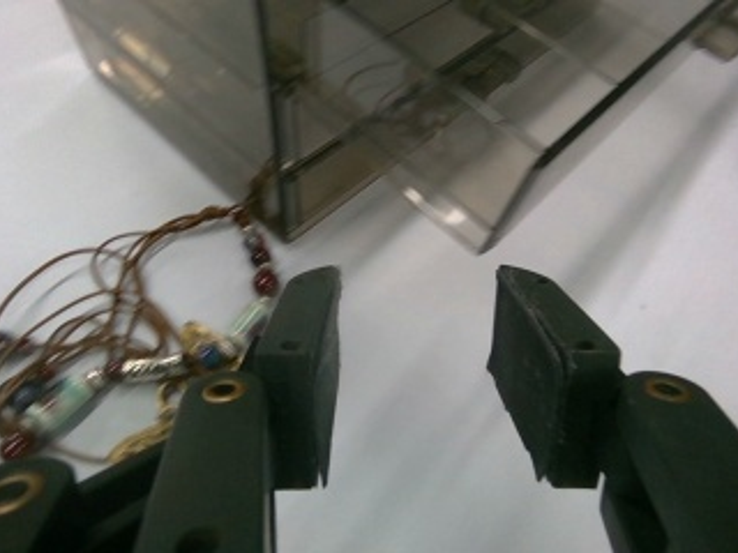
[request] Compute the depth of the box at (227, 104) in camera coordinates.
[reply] 14.6 centimetres
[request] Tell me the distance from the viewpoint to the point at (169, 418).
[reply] 15.2 centimetres
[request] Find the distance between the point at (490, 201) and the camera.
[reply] 10.2 centimetres
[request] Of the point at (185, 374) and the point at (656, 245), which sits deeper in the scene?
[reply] the point at (656, 245)
